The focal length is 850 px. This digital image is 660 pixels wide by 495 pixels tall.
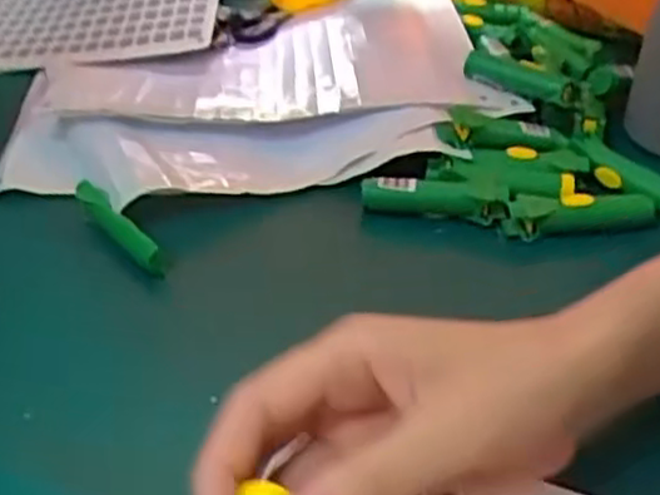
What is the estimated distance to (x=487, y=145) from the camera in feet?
1.608

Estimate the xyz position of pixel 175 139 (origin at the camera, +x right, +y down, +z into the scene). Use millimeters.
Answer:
(-92, -64, 501)

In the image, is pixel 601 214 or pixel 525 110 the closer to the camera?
pixel 601 214

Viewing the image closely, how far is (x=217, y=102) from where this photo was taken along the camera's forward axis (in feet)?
1.784

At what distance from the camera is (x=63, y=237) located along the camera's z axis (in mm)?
470

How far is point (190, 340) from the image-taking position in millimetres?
455

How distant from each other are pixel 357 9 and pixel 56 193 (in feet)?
0.945

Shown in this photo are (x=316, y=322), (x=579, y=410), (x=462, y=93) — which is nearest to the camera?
(x=579, y=410)

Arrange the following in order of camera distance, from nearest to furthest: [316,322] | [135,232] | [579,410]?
[579,410]
[135,232]
[316,322]

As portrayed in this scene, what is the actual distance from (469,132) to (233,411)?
274 mm

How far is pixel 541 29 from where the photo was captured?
628 mm

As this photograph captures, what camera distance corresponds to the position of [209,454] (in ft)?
0.821

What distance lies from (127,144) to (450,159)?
189 mm

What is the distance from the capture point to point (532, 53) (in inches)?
23.75

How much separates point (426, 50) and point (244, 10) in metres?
0.170

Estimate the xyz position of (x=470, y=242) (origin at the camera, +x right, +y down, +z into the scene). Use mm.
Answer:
(76, -3, 462)

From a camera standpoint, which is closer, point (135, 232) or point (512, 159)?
point (135, 232)

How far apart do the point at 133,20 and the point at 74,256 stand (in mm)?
264

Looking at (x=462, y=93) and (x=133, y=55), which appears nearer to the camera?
(x=462, y=93)

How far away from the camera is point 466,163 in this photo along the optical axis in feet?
1.565

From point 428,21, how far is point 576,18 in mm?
116

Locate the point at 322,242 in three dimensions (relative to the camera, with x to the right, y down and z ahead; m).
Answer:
(-0.004, -0.003, 0.479)

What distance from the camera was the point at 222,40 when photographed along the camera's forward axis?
25.22 inches
